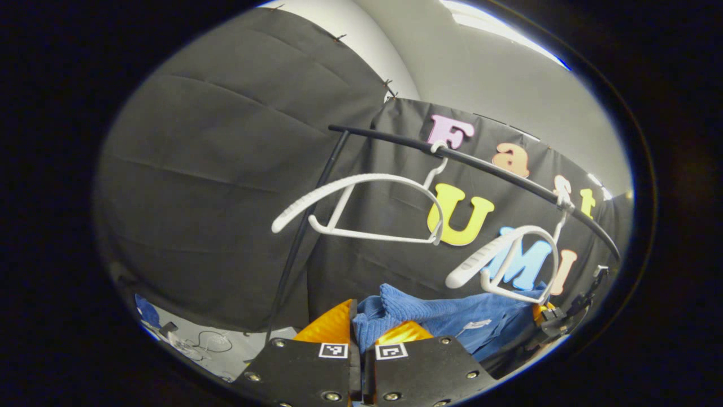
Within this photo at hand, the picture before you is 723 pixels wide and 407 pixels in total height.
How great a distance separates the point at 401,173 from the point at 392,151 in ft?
0.602

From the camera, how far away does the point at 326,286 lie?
92.5 centimetres

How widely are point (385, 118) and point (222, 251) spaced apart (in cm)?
125.7

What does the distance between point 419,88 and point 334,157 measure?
2813mm

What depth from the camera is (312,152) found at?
2.694 ft

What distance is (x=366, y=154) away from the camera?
104.1cm

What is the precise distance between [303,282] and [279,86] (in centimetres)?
121.8

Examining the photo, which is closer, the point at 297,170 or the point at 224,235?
the point at 224,235

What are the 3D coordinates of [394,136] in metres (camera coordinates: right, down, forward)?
(0.062, -0.141, 0.299)

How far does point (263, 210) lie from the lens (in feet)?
2.325

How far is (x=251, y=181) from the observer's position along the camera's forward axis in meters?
0.626

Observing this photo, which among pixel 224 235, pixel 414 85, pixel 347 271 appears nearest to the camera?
pixel 224 235

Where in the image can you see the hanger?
[361, 209]

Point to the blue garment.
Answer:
[446,316]

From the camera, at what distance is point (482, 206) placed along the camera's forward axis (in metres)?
0.720

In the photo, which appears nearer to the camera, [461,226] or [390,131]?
[461,226]

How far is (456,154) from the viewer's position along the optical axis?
0.793 ft

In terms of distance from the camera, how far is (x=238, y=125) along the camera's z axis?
0.501 m

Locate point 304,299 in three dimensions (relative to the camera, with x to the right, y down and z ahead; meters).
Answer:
(-0.371, 0.709, 1.017)
